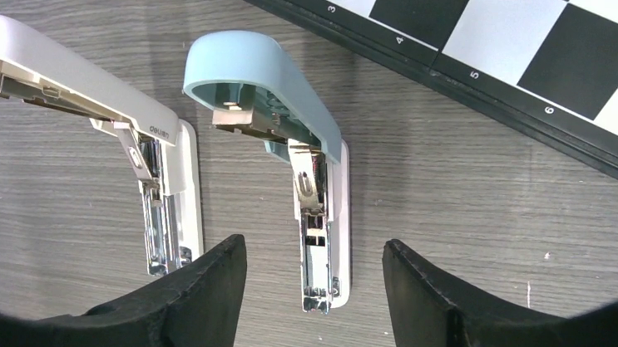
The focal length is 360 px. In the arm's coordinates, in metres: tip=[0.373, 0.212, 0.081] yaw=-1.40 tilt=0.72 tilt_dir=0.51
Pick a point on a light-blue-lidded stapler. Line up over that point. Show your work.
Light-blue-lidded stapler: pixel (309, 157)
Where the gripper would land: (343, 215)
Error right in the image ≈ -0.008 m
Error up in the image ≈ 0.035 m
Image right, in the arm's axes = (cos(yaw), sin(yaw)) = (cos(-1.40), sin(-1.40)) = (0.170, -0.985)
Image up, in the arm's axes = (-sin(yaw), cos(yaw)) = (0.985, 0.170)
Move = error right × image right + error up × image up = -0.008 × (0.170, -0.985) + 0.035 × (0.985, 0.170) = (0.033, 0.014) m
New position = tip + move = (0.373, 0.212) + (0.033, 0.014) = (0.406, 0.226) m
Distance to move = √(0.033² + 0.014²) = 0.036 m
Lined up already (within 0.02 m)? 0.036 ≥ 0.02, so no
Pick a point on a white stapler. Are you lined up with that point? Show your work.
White stapler: pixel (159, 198)
Where the gripper would land: (343, 215)
Error right in the image ≈ -0.109 m
Error up in the image ≈ 0.007 m
Image right, in the arm's axes = (cos(yaw), sin(yaw)) = (cos(-1.40), sin(-1.40)) = (0.170, -0.985)
Image up, in the arm's axes = (-sin(yaw), cos(yaw)) = (0.985, 0.170)
Move = error right × image right + error up × image up = -0.109 × (0.170, -0.985) + 0.007 × (0.985, 0.170) = (-0.012, 0.109) m
New position = tip + move = (0.373, 0.212) + (-0.012, 0.109) = (0.361, 0.321) m
Distance to move = √((-0.012)² + 0.109²) = 0.110 m
Lined up (within 0.02 m)? 0.110 ≥ 0.02, so no
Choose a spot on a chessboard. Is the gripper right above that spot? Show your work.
Chessboard: pixel (546, 74)
Where the gripper would land: (343, 215)
Error right in the image ≈ 0.090 m
Error up in the image ≈ 0.071 m
Image right, in the arm's axes = (cos(yaw), sin(yaw)) = (cos(-1.40), sin(-1.40)) = (0.170, -0.985)
Image up, in the arm's axes = (-sin(yaw), cos(yaw)) = (0.985, 0.170)
Move = error right × image right + error up × image up = 0.090 × (0.170, -0.985) + 0.071 × (0.985, 0.170) = (0.085, -0.077) m
New position = tip + move = (0.373, 0.212) + (0.085, -0.077) = (0.458, 0.135) m
Distance to move = √(0.085² + (-0.077)²) = 0.115 m
Lined up (within 0.02 m)? 0.115 ≥ 0.02, so no
